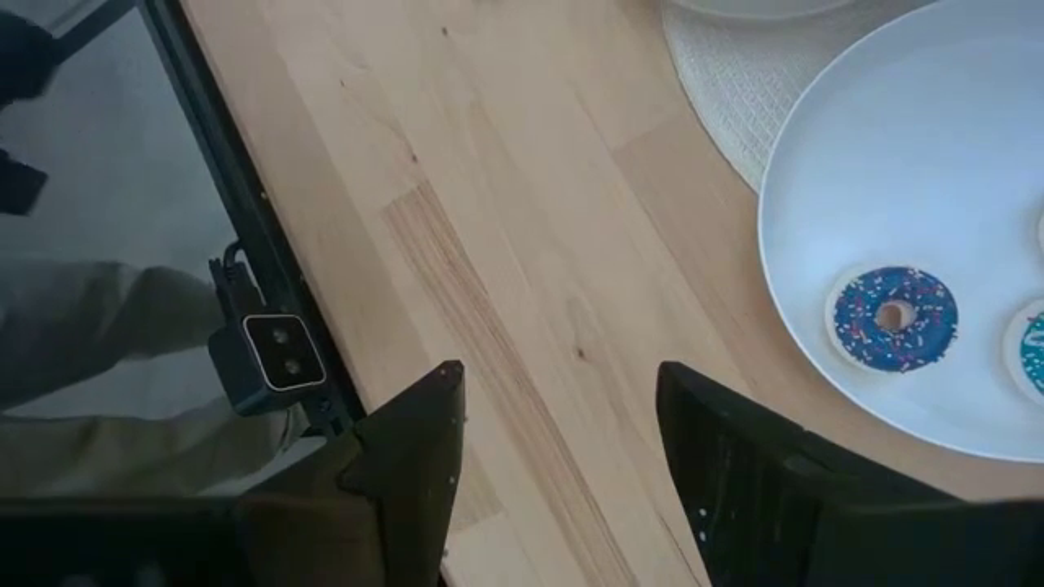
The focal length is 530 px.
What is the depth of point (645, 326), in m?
0.270
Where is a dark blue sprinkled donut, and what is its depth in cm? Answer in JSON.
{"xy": [898, 351], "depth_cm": 22.3}
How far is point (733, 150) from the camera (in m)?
0.263
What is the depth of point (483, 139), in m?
0.297
